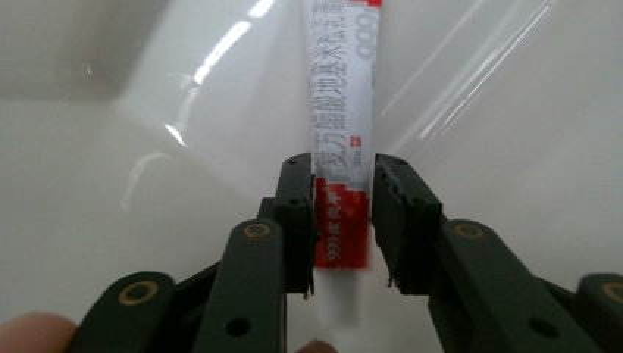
Operator: What's the distance to the point at (15, 227) from the camera position (inches)? Just the number.
Robot: 6.8
Operator: Please report the distance between the lens and the point at (581, 122). Measure in inches. Just the number.
Robot: 5.9
Operator: Could you tell me how far apart the point at (601, 144) and the point at (415, 19) really are (inches)? Just the number.
Robot: 4.3
Operator: I'd like the distance from the camera to the point at (204, 38). Measure in inches. Just the number.
Robot: 5.6
Operator: How far does the point at (415, 19) lie from the point of view of this shot (inches)? Just the number.
Robot: 5.4
